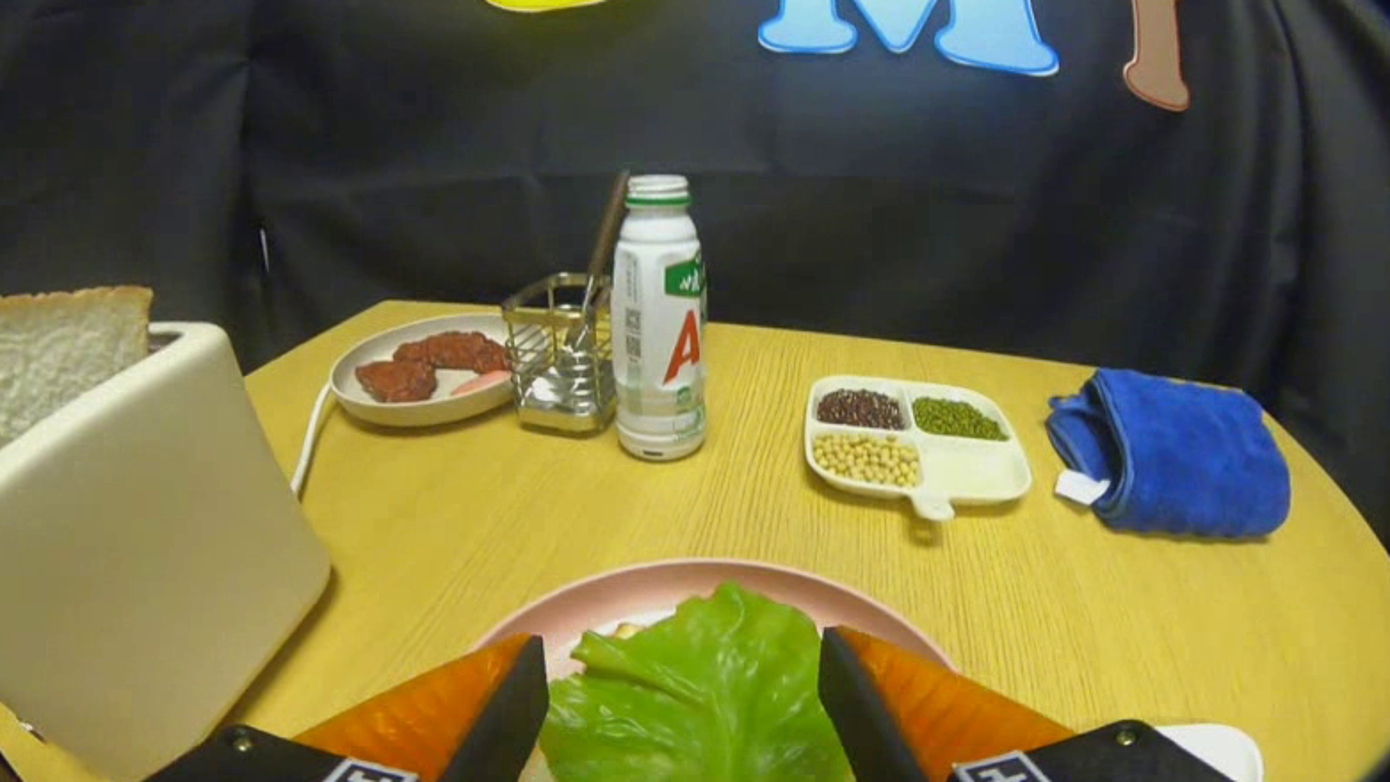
### Left or right: which way does the small divided dish at (969,467) travel to reach the white bottle in this shot?
left

### To get to the blue cloth at (1166,437), must the white bottle move right or left in the picture?
right

### Is the white bottle skinnier than 0.03 meters? True or false?
False.

### With the white bottle as the reference, is the blue cloth at (1166,437) down or up on screen?
down

### Compared with the white bottle, is the small divided dish at (969,467) down or up in the picture?
down

